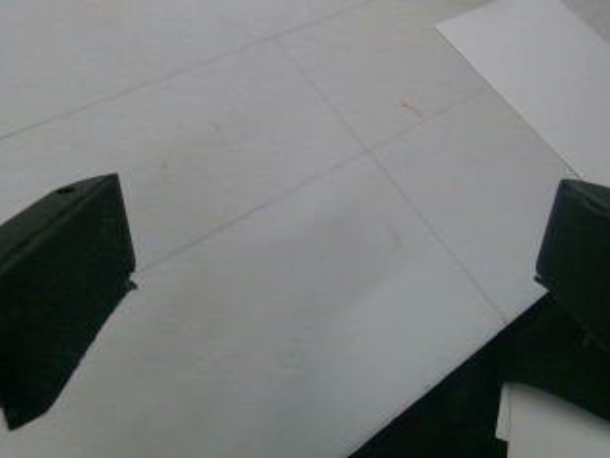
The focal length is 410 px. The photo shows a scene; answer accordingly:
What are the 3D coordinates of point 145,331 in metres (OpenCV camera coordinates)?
(-0.063, 0.040, 0.162)

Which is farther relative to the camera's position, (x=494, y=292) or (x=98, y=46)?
(x=98, y=46)

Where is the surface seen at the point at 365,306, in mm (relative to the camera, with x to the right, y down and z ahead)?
(26, 33, 179)

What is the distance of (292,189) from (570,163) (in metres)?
0.16

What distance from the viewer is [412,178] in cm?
21.1

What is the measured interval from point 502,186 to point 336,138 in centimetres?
9.1

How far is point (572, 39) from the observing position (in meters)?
0.28

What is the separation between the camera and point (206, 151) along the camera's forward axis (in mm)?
201

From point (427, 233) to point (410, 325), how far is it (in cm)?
4.6

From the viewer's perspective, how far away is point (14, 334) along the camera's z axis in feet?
0.19

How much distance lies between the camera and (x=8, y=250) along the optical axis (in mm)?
58

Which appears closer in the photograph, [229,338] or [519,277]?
[229,338]

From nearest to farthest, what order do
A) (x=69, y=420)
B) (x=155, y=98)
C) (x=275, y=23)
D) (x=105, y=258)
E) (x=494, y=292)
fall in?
(x=105, y=258), (x=69, y=420), (x=494, y=292), (x=155, y=98), (x=275, y=23)

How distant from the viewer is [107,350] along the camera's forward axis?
0.16 metres

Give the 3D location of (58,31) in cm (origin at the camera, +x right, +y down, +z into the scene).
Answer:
(-13.3, -10.7, 22.1)

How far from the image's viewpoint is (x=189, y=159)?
0.20m

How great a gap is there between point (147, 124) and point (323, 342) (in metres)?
0.13

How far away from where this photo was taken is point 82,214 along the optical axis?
0.232 ft

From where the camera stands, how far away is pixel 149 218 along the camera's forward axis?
7.18 inches

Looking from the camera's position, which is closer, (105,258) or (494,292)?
(105,258)

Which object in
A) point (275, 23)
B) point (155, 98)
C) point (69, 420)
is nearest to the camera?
point (69, 420)

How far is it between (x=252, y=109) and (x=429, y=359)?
0.15 meters

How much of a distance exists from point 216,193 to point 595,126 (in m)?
0.23
